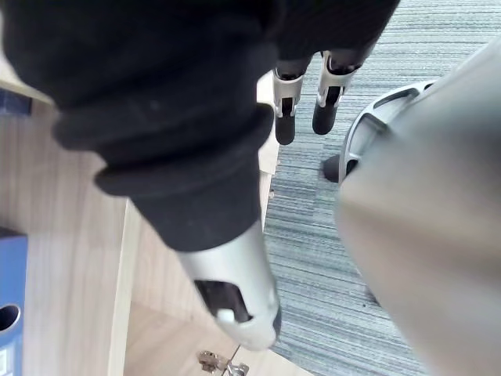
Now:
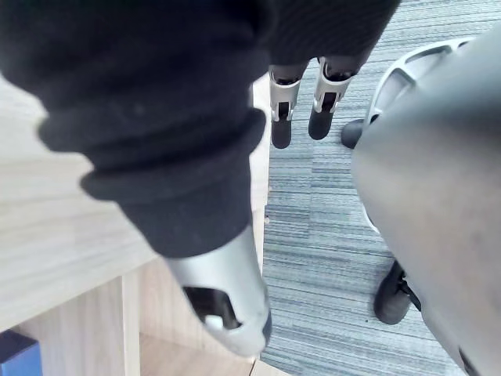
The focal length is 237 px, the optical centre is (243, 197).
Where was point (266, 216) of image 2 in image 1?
[271, 190]
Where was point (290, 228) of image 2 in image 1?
[295, 204]
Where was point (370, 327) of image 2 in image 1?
[367, 312]
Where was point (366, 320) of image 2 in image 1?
[364, 305]
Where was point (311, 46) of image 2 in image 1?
on the gripper
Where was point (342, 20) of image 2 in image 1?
on the gripper
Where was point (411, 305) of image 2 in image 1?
hidden
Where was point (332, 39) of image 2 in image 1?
on the gripper
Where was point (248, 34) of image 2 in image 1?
on the gripper
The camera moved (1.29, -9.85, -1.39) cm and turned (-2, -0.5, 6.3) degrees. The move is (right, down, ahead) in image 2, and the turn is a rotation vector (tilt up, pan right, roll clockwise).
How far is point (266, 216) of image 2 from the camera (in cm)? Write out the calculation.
Match in image 1: (271, 190)
Lens distortion: small
With the camera's turn undone = (271, 190) rotated by (2, 0.5, -6.3) degrees = (272, 179)
Disparity in y = 179 - 216 = -37 px
Pixels from centre = 179 - 197 = -18 px
Depth = (focal length * move down - pixels from centre * move ahead) / disparity = (237 * (-9.85) - (-18) * (-1.39)) / (-37) = (-2334.45 - 25.02) / (-37) = -2359.47 / (-37) = 63.8 cm
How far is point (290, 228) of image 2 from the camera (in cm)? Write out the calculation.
Match in image 1: (295, 204)
Lens distortion: small
With the camera's turn undone = (295, 204) rotated by (2, 0.5, -6.3) degrees = (297, 190)
Disparity in y = 190 - 228 = -38 px
Pixels from centre = 190 - 197 = -7 px
Depth = (focal length * move down - pixels from centre * move ahead) / disparity = (237 * (-9.85) - (-7) * (-1.39)) / (-38) = (-2334.45 - 9.73) / (-38) = -2344.18 / (-38) = 61.7 cm
